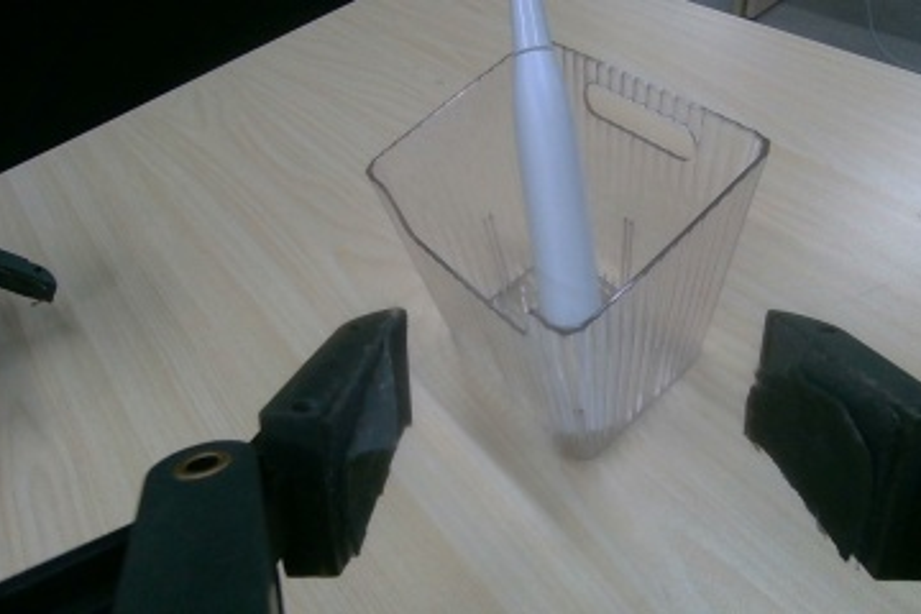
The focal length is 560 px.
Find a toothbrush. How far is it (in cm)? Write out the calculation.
Pixel: (548, 180)
Endpoints: (523, 167), (579, 159)
Size in the image = sqrt((579 - 523)^2 + (167 - 159)^2) = 57 px
Physical size: about 2.1 cm
Distance from the camera = focal length * physical size / size in the image = 560 * 2.1 / 57 = 20.6 cm
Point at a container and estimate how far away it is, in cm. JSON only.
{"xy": [666, 287], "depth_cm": 17.1}
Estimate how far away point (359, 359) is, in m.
0.078
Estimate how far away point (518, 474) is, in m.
0.236
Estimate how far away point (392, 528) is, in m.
0.228
